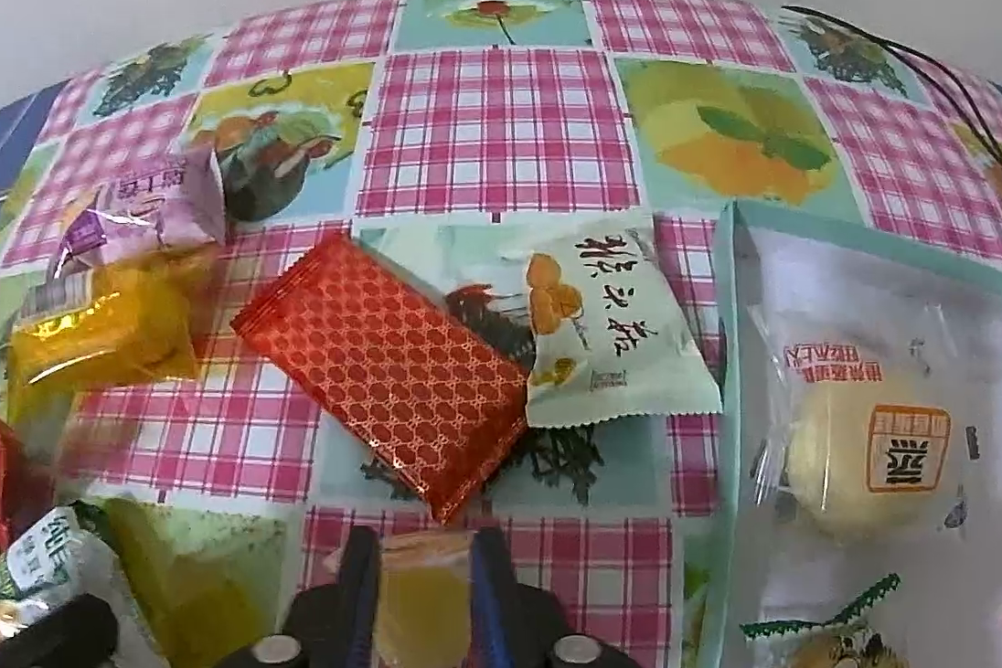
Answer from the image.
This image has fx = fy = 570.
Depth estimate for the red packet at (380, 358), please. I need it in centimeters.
19.4 centimeters from the camera.
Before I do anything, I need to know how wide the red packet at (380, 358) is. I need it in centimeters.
Just about 5.3 centimeters.
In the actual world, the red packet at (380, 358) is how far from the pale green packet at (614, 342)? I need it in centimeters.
About 7.9 centimeters apart.
